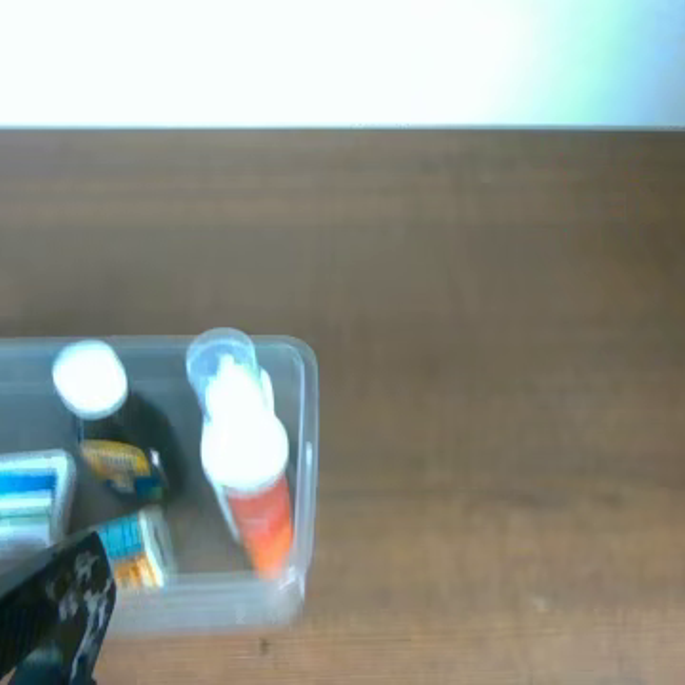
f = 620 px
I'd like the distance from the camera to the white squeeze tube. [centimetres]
about 25.0 centimeters
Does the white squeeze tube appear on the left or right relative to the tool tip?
left
